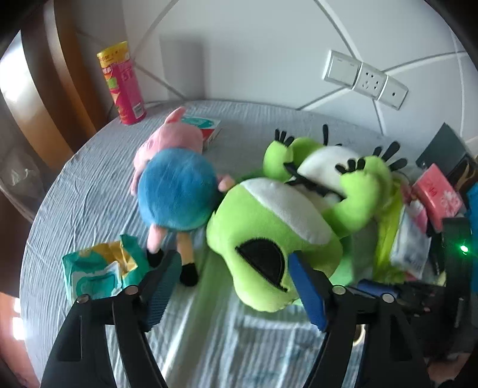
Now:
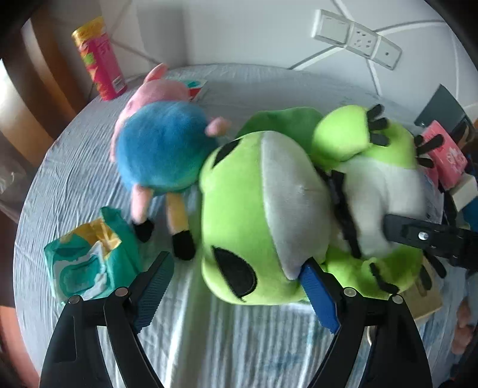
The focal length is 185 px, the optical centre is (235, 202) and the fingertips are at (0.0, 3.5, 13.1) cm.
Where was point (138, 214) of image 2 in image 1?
[153, 245]
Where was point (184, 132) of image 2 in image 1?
[197, 189]
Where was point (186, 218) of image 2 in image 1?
[192, 254]
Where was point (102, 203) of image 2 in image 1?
[119, 226]
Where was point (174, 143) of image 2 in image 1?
[189, 197]
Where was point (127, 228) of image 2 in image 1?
[142, 254]
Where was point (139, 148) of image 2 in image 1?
[159, 197]
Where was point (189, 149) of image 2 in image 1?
[201, 202]
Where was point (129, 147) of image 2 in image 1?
[150, 194]
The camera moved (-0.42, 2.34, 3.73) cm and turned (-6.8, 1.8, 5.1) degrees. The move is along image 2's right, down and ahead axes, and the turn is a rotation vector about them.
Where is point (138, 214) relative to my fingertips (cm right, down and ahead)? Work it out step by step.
In image 1: (153, 245)
Lens distortion: too large to triangulate
Estimated depth ≈ 14.7 cm
Right of the camera ≈ -8.6 cm
Down from the camera ≈ 1.0 cm
Offset = (right, down, depth) − fingertips = (-8.6, 1.0, 14.7) − (0.0, 3.5, 13.1) = (-8.6, -2.5, 1.6) cm
Is that point where the fingertips would close? no
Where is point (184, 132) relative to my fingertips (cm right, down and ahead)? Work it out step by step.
In image 1: (197, 189)
Lens distortion: too large to triangulate
Estimated depth ≈ 13.0 cm
Right of the camera ≈ -3.9 cm
Down from the camera ≈ -5.4 cm
Offset = (right, down, depth) − fingertips = (-3.9, -5.4, 13.0) − (0.0, 3.5, 13.1) = (-3.9, -8.9, -0.1) cm
Is that point where the fingertips would close? no
